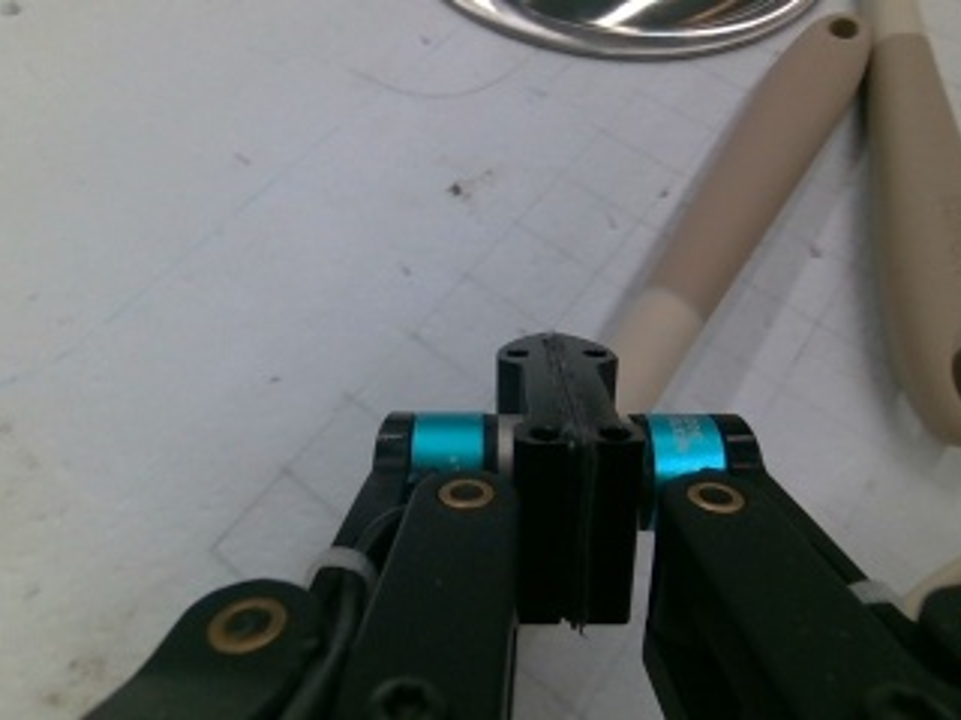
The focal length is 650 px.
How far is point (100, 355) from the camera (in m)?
0.144
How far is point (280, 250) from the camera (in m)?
0.157
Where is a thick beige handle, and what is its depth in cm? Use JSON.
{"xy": [794, 112], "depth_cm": 16.3}
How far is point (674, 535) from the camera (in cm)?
6.4
